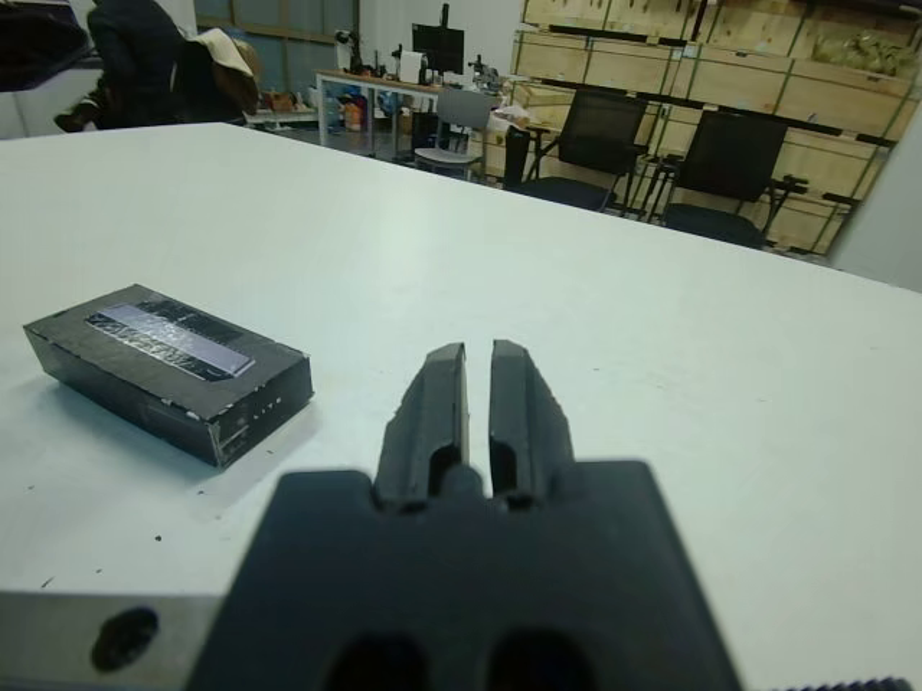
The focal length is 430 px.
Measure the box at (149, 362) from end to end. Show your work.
Real span ≈ 12.3 cm
Edge pixels: (46, 318), (284, 420)
Span in the image = √((284 - 46)² + (420 - 318)²) = 259 px
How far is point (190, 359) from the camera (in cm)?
18.5
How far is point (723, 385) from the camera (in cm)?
27.2
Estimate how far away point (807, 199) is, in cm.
226.4
